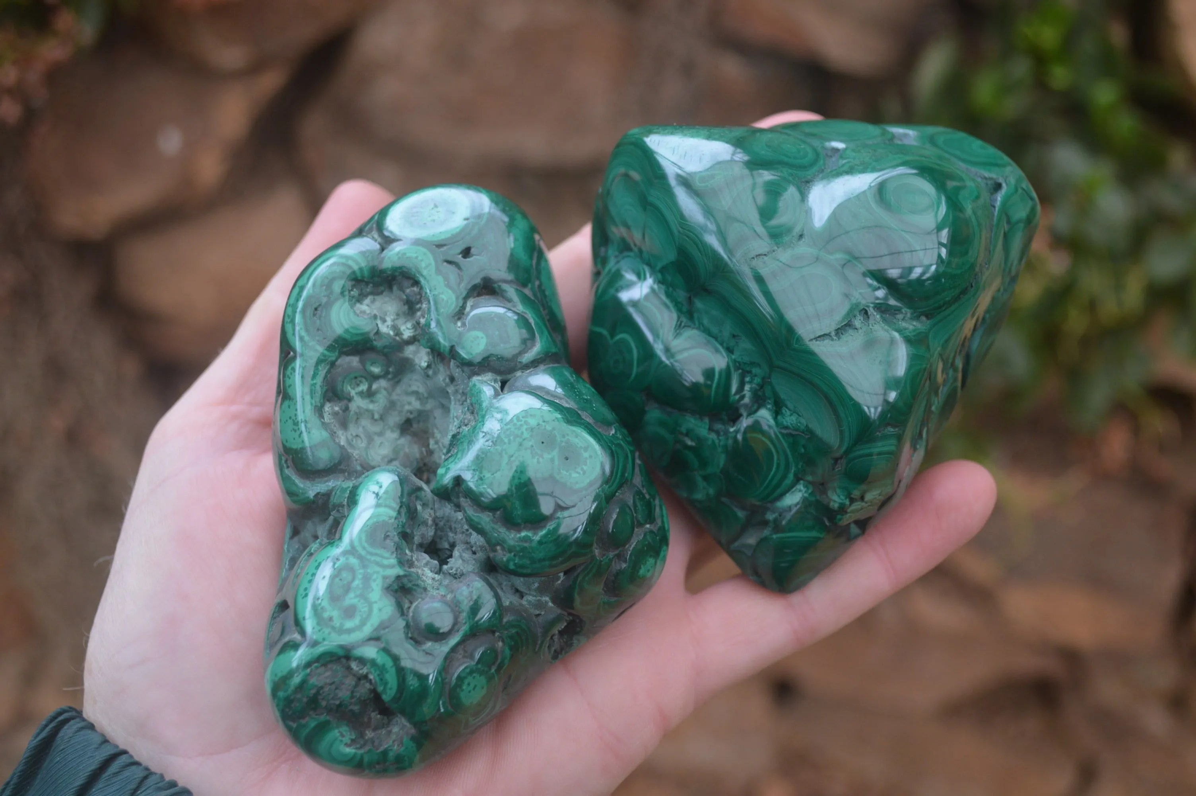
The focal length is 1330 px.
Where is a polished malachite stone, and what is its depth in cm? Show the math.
Location: (438, 487)
Edges: (419, 765), (462, 186)
Size in the image = √((462 − 419)² + (765 − 186)²) = 581 px
Actual size ≈ 12.0 cm
Depth = focal length × actual size ÷ size in the image = 1330 × 12.0 ÷ 581 = 27.5 cm
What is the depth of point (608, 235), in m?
0.311
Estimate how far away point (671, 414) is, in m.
0.302
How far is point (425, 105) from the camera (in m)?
0.410
